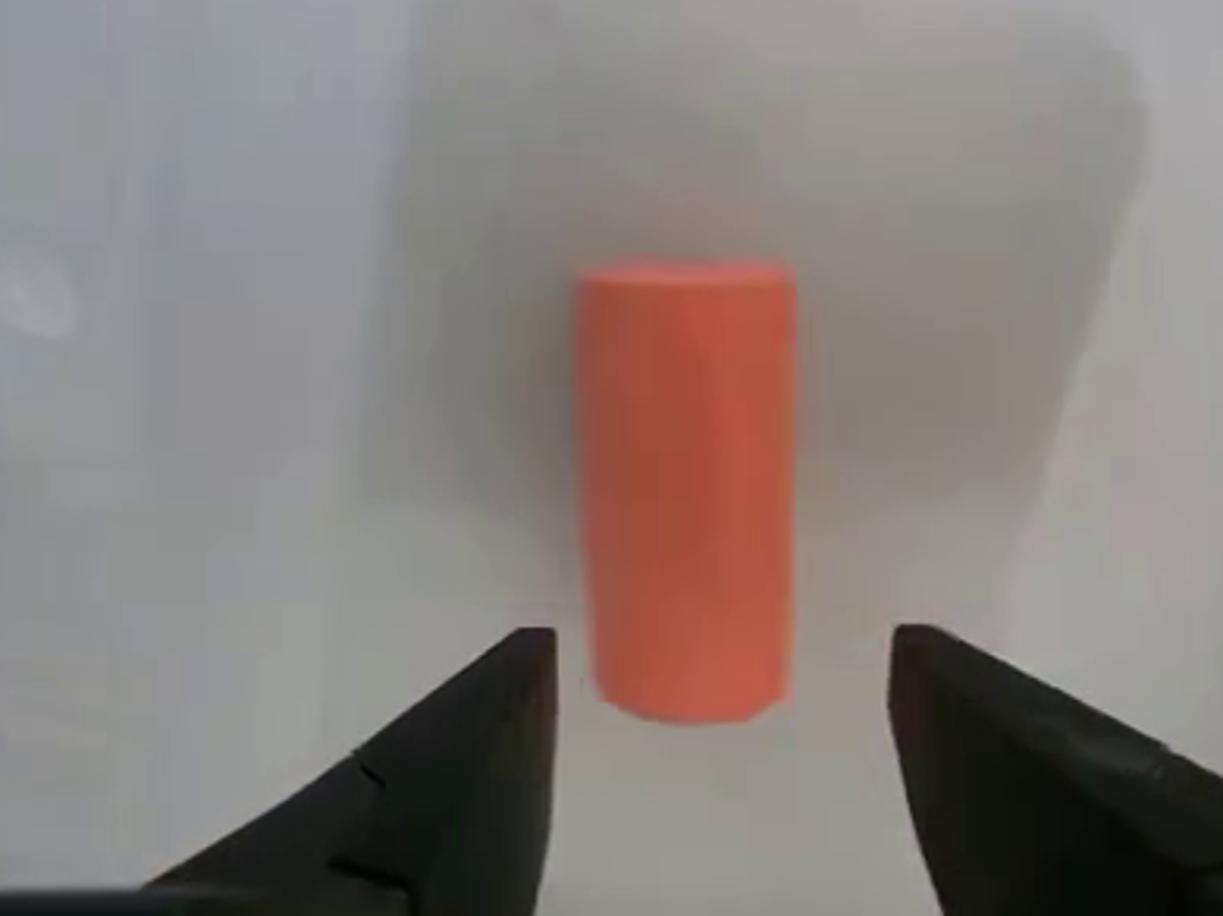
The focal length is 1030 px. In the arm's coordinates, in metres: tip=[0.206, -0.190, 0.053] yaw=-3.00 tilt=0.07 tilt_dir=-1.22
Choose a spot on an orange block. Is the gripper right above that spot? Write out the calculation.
Orange block: at (682, 487)
Where the gripper would land: (738, 611)
Gap right in the image: about -0.007 m
Gap up in the image: about 0.016 m
Image right, in the arm's axes = (cos(yaw), sin(yaw)) = (cos(-3.00), sin(-3.00)) = (-0.990, -0.141)
Image up, in the arm's axes = (-sin(yaw), cos(yaw)) = (0.141, -0.990)
Move = gap right * image right + gap up * image up = -0.007 * (-0.990, -0.141) + 0.016 * (0.141, -0.990) = (0.009, -0.015) m
Goal = tip + move = (0.206, -0.190) + (0.009, -0.015) = (0.215, -0.205) m
Distance to move = sqrt(0.009^2 + (-0.015)^2) = 0.017 m
Lined up (within 0.02 m)? 0.017 < 0.02, so yes
